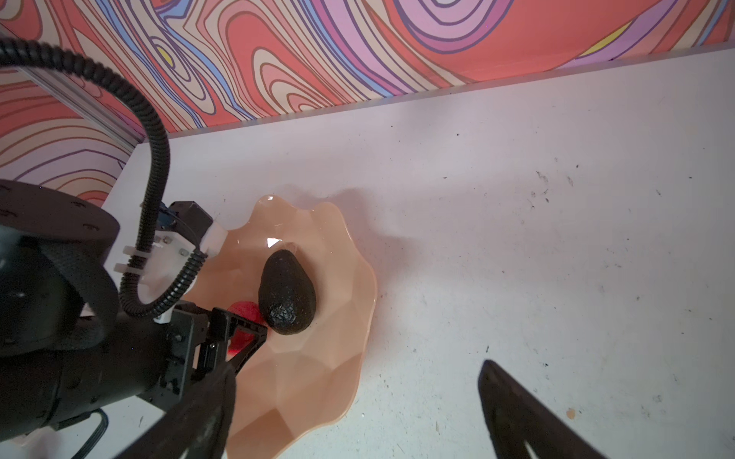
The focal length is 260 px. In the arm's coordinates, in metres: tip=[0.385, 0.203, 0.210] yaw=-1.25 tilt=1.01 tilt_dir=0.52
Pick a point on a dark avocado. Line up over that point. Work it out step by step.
Dark avocado: pixel (287, 295)
Spot straight below the gripper: (410, 377)
Offset right in the image: about -0.116 m
Offset up in the image: about 0.073 m
Image right, in the arm's axes = (cos(yaw), sin(yaw)) = (cos(-1.25), sin(-1.25)) = (0.315, -0.949)
Image up, in the arm's axes = (-sin(yaw), cos(yaw)) = (0.949, 0.315)
Move = offset right * image right + offset up * image up = -0.116 * (0.315, -0.949) + 0.073 * (0.949, 0.315) = (0.033, 0.133) m
Target = tip + move = (0.385, 0.203) + (0.033, 0.133) = (0.418, 0.336) m
Distance to move = sqrt(0.033^2 + 0.133^2) = 0.137 m
Lined up to begin with (within 0.02 m)? 0.137 >= 0.02, so no
